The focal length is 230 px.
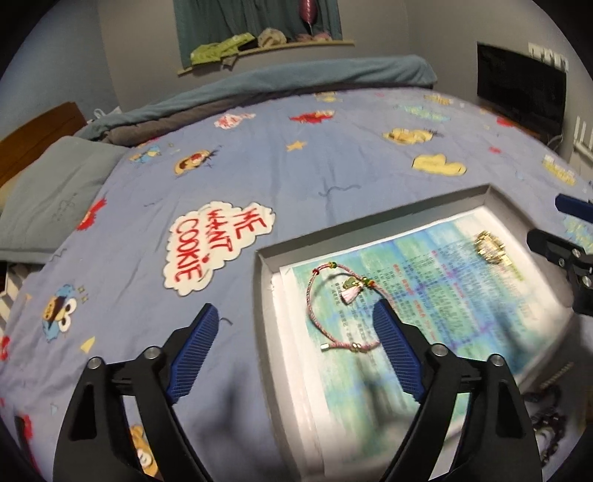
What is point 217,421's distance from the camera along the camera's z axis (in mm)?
127

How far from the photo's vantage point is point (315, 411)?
127mm

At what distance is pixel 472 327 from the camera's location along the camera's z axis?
13.9cm

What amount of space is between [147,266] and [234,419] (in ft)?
0.713

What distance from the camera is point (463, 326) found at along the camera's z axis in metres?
0.142

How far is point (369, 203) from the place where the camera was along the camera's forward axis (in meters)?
0.265

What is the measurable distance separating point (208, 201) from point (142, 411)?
325 mm

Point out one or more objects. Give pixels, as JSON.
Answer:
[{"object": "bracelet", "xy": [333, 308]}]

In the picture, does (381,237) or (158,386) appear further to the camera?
(381,237)

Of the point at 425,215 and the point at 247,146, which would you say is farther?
the point at 247,146

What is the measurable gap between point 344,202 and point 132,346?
29.6 cm

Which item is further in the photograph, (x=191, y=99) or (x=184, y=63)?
(x=184, y=63)

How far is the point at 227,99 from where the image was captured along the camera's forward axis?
0.783 meters

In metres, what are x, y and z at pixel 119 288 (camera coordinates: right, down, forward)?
(-0.231, 0.057, 0.229)

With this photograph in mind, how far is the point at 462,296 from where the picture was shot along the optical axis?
15.9 centimetres

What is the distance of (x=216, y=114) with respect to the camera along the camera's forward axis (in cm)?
80.0

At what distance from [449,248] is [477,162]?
262 mm

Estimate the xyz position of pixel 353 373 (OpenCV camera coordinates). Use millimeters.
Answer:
(41, 92, 142)
